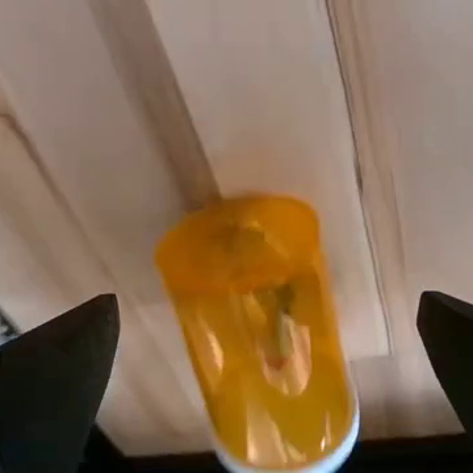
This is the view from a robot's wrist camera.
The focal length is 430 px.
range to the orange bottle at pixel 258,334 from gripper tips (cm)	0.9
